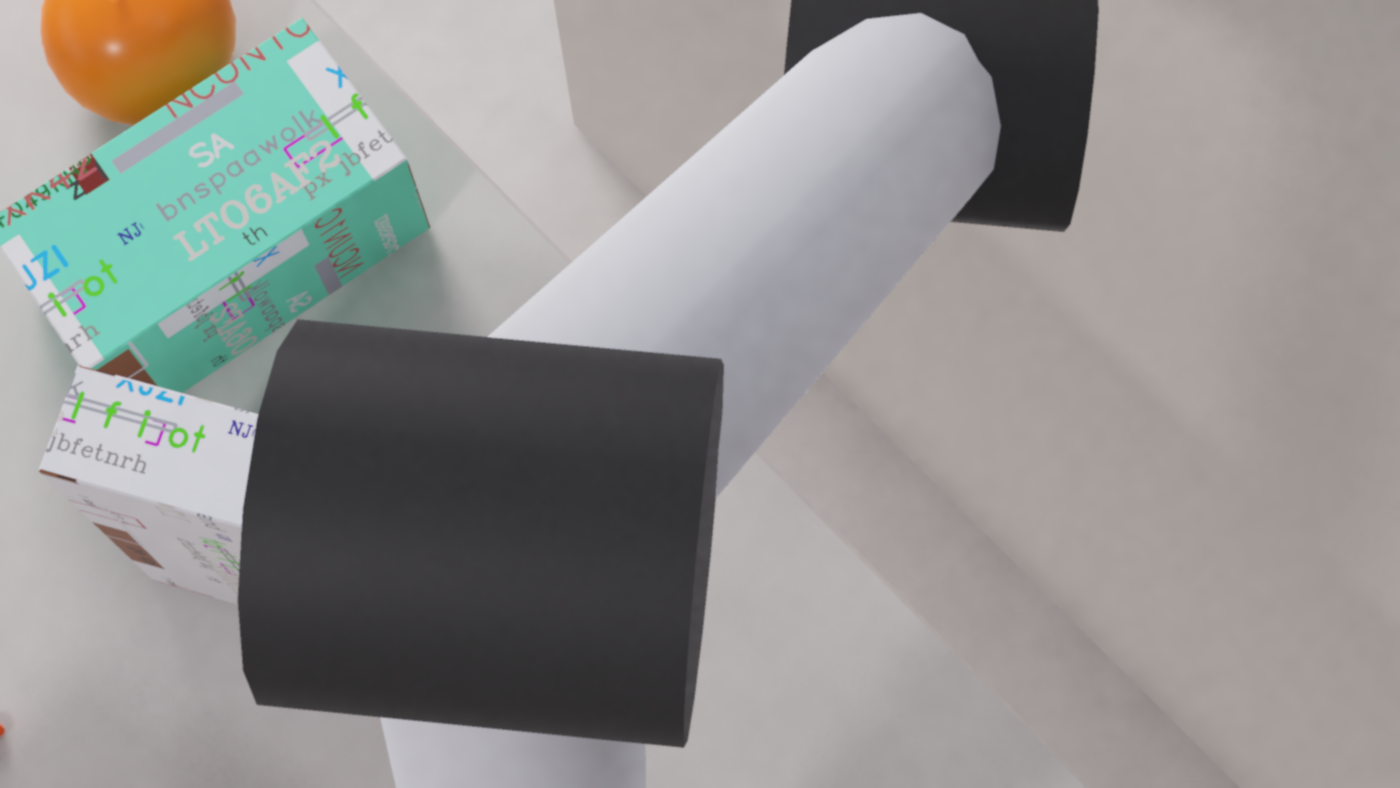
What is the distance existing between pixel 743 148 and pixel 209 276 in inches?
15.39

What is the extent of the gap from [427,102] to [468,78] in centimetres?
3.5

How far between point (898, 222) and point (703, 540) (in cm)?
14.8

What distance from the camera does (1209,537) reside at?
4.370 feet

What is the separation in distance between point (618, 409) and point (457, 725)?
0.258 ft

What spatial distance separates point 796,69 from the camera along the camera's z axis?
627mm

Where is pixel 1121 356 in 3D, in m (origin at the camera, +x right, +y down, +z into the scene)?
(0.212, -0.019, 1.240)

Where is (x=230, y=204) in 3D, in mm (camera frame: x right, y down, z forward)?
(-174, -70, 916)

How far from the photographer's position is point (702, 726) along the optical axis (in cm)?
93.1

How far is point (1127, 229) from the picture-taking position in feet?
3.660

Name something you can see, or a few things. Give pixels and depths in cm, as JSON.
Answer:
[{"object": "box", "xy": [215, 217], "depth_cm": 91.5}]

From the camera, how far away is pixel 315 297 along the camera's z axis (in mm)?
976

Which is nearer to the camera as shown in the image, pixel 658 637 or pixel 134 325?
pixel 658 637

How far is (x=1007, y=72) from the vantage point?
64.2cm

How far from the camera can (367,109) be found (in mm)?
926

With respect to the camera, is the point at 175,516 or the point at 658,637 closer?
the point at 658,637

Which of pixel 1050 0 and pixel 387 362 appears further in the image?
pixel 1050 0

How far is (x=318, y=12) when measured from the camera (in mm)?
1019
